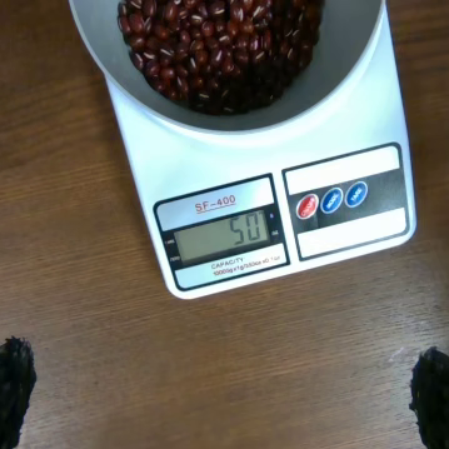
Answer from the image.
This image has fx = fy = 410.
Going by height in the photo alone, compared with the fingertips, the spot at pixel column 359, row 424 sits lower.
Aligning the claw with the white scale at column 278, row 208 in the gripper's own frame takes 3cm to the right and 2cm down.
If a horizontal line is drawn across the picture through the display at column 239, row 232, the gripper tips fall below it.
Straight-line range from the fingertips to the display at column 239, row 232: 14cm.
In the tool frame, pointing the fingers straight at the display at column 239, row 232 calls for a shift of 1cm to the right and 3cm down.
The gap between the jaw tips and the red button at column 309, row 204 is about 15cm.
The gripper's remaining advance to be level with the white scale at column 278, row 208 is 14cm.
